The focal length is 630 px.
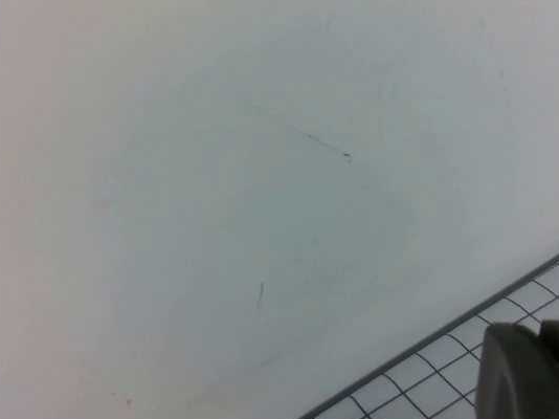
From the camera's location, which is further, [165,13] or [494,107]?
[494,107]

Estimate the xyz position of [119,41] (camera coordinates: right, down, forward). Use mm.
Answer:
(-89, -93, 353)

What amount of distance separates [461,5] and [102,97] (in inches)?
11.17

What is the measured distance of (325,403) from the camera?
2.199 ft

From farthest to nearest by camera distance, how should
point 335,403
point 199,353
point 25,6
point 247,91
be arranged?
point 335,403 → point 199,353 → point 247,91 → point 25,6

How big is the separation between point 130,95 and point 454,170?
0.333 metres

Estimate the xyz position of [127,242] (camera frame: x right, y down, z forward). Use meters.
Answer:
(-0.102, 0.022, 0.426)

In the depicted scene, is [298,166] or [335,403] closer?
[298,166]

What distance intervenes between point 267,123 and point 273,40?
0.058 metres

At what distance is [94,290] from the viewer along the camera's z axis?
43.2 cm

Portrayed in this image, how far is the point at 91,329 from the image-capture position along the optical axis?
0.448 metres

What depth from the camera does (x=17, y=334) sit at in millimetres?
417

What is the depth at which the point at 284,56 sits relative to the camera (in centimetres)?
41.8

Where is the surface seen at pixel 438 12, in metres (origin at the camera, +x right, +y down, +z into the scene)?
(0.118, -0.148, 0.474)

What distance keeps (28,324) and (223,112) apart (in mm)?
188

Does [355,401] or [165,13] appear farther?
[355,401]

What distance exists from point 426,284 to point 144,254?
1.120ft

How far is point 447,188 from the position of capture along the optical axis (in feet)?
1.962

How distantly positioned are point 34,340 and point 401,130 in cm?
31.9

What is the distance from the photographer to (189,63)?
38.3 centimetres

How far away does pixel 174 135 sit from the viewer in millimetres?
403

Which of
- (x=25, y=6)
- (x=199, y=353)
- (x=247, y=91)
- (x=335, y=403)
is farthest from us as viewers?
(x=335, y=403)

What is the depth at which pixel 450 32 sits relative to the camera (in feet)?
1.619
